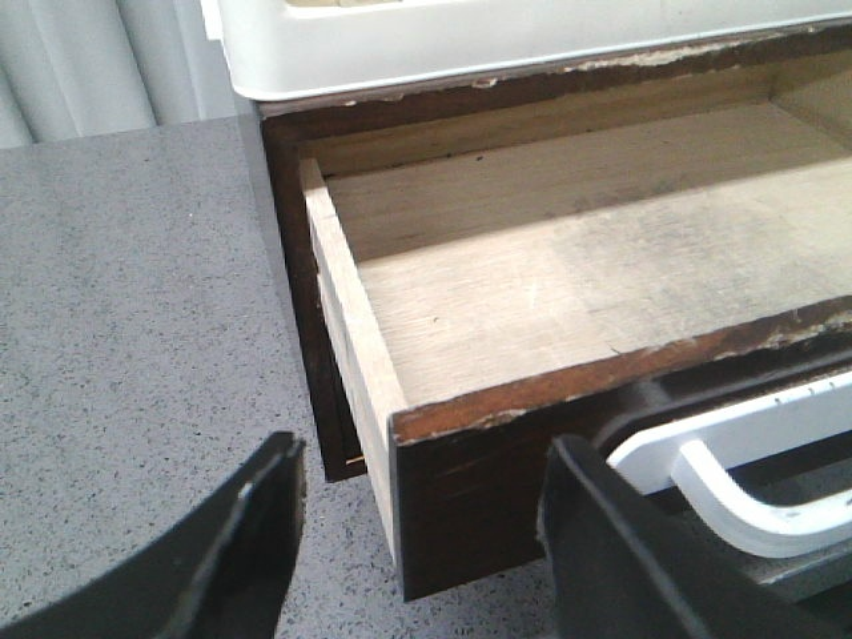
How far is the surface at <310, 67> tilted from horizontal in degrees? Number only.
87
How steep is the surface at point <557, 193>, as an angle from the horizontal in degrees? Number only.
12
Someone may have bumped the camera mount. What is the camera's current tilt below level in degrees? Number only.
41
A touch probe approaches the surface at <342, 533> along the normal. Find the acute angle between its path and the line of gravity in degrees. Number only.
0
